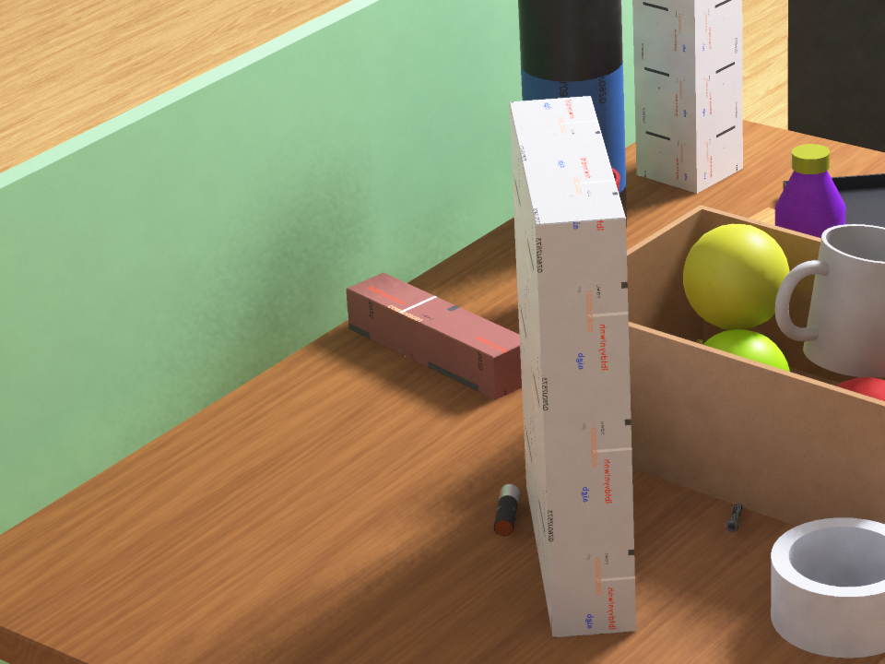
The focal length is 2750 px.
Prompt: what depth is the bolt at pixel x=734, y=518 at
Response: Maybe 196 cm.

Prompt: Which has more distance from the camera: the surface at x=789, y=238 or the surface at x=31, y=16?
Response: The surface at x=31, y=16 lies farther out.

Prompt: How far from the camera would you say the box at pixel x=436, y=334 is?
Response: The camera is 218 cm from the box at pixel x=436, y=334.

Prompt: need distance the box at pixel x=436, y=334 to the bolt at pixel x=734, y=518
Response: ~34 cm

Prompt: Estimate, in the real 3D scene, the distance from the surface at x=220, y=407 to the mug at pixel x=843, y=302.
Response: Around 51 cm, point to point.

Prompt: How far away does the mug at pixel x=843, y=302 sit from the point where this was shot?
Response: Close to 198 cm.

